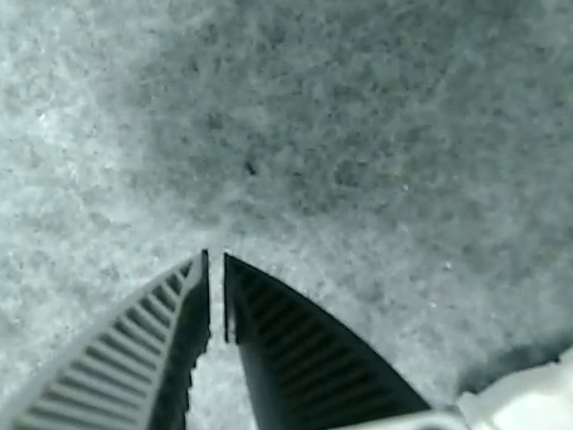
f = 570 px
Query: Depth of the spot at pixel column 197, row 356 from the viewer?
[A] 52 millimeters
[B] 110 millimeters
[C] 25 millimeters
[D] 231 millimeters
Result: B
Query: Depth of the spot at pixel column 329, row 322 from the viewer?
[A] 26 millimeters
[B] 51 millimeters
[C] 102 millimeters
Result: C
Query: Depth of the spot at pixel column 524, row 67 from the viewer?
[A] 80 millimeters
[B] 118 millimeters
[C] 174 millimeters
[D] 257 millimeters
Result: B
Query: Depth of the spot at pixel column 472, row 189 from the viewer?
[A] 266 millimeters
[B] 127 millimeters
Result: B
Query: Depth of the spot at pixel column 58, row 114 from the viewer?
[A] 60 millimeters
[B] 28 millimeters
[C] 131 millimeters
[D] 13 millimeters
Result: C
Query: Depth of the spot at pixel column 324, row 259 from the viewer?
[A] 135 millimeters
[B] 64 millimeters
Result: A
